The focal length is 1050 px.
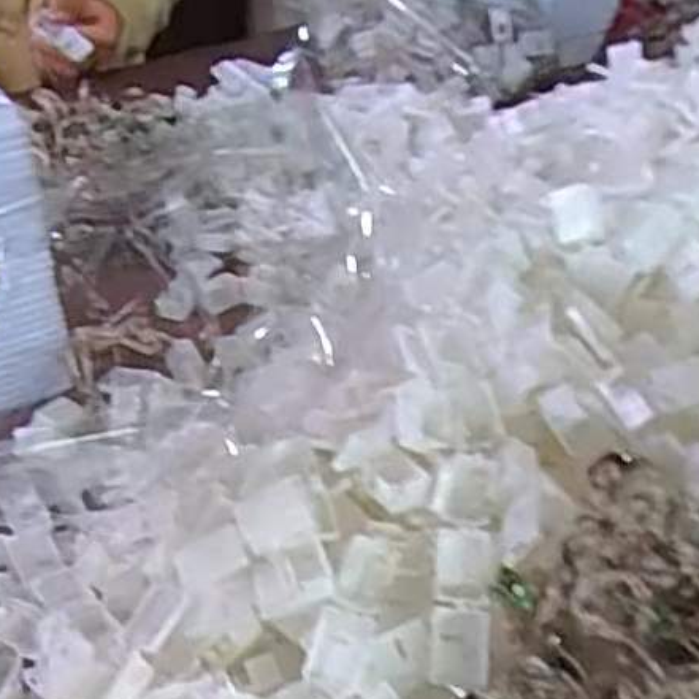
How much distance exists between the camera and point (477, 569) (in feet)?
1.265

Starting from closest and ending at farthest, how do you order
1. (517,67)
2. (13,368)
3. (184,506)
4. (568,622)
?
(568,622) < (184,506) < (13,368) < (517,67)

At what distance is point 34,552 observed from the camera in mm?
450

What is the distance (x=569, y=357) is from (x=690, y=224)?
0.092 meters

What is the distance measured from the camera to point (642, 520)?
1.250ft

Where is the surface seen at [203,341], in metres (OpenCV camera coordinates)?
(-0.082, -0.004, 0.589)

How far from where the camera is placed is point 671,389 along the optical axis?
1.341ft

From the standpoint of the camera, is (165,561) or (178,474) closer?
(165,561)

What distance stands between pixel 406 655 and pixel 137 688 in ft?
0.321

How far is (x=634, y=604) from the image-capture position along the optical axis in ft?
1.135

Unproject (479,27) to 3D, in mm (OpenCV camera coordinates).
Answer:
(103, -258, 885)

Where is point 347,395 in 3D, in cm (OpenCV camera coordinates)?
(-0.1, 1.9, 43.8)

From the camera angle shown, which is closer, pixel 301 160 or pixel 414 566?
pixel 414 566

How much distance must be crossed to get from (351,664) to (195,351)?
0.259 m

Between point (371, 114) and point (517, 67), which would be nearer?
point (371, 114)

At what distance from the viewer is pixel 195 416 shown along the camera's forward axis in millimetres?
480

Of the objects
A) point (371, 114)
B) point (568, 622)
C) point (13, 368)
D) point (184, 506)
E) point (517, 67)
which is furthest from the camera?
point (517, 67)

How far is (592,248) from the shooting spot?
0.477 m

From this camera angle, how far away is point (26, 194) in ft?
1.584

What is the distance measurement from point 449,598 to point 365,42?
0.613 metres

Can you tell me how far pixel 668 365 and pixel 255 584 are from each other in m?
0.177

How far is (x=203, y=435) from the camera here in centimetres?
46.6

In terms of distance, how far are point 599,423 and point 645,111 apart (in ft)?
0.913
